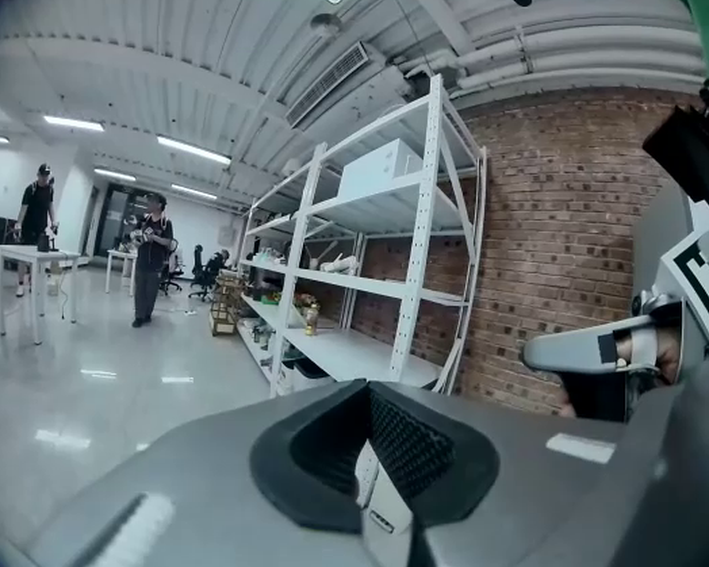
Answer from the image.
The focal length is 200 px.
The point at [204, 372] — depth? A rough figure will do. About 1.5 m.
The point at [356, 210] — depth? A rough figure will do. About 1.1 m.
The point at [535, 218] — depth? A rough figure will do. About 0.8 m.
